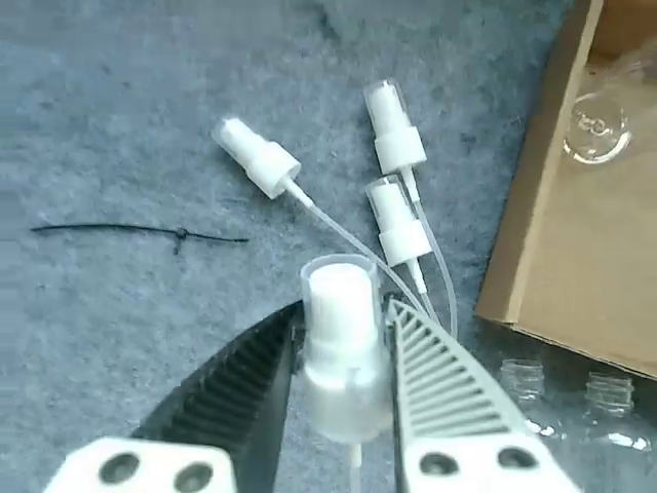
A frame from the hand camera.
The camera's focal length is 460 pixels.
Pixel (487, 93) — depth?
About 23.9 cm
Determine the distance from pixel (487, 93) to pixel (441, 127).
About 2.9 cm
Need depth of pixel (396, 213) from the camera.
About 22.1 cm
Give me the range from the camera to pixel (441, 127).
About 23.9 cm
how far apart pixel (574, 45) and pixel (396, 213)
About 10.7 cm
